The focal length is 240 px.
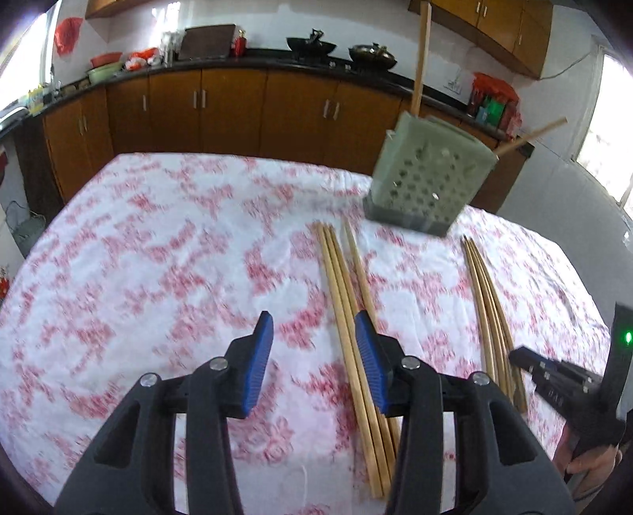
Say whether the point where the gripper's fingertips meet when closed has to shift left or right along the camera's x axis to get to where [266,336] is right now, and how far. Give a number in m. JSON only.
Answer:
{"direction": "left", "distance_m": 0.022}

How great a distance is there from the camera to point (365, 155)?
1.27 metres

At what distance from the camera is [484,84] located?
3.631 ft

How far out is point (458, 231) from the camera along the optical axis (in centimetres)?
31.6

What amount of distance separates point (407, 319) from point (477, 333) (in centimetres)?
8.5

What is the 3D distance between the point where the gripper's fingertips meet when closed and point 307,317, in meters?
0.05

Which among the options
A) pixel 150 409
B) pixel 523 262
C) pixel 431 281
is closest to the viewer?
pixel 150 409

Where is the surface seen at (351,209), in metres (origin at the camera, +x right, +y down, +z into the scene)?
(0.044, -0.059, 0.289)

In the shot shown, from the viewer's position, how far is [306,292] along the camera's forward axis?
19.3 cm

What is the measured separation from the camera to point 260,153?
125.2 cm

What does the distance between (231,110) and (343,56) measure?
84.7 cm

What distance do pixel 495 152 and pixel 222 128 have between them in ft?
4.28

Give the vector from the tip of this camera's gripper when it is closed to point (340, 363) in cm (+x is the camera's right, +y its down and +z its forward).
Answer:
(1.8, 3.8, 2.6)

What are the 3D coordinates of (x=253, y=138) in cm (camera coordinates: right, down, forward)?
(-33.7, -65.1, 118.4)

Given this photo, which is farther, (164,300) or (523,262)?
(523,262)

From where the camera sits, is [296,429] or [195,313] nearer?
[296,429]

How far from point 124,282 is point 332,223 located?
216 mm

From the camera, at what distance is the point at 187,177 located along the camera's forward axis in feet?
0.90

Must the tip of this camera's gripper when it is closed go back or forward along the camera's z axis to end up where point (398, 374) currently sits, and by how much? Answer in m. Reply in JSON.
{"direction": "back", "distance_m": 0.057}

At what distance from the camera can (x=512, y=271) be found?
285mm

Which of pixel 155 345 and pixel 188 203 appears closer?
pixel 155 345

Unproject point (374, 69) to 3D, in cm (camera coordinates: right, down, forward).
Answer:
(34.3, -108.7, 106.0)

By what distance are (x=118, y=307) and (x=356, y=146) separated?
4.363ft

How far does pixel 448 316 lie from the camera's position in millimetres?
201

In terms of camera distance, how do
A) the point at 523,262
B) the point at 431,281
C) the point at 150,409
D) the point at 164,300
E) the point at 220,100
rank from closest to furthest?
the point at 150,409
the point at 164,300
the point at 431,281
the point at 523,262
the point at 220,100

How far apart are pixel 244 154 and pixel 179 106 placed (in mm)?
497

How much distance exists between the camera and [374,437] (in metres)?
0.12
